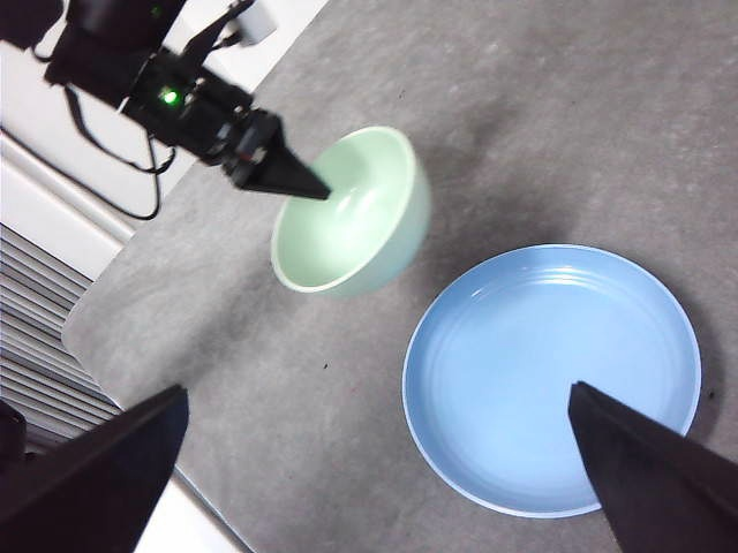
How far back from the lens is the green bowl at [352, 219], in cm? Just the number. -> 44.2
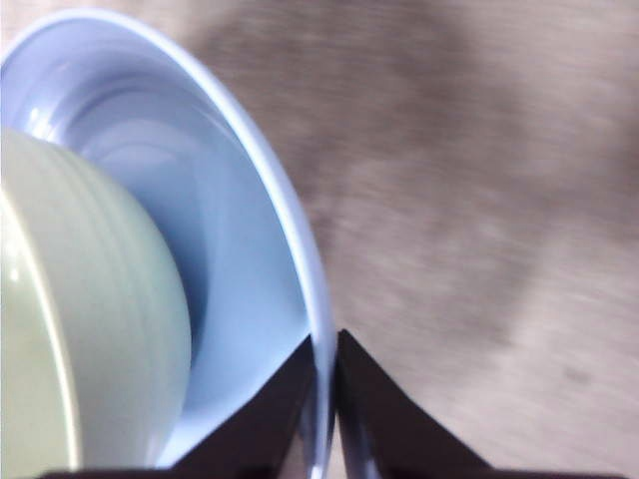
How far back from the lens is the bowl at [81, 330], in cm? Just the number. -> 10.5
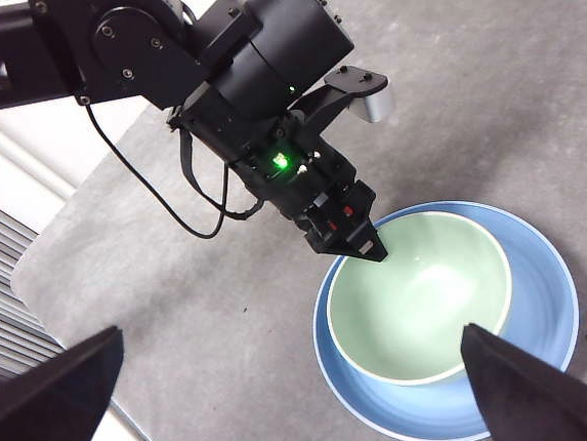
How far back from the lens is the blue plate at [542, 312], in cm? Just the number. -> 33.9
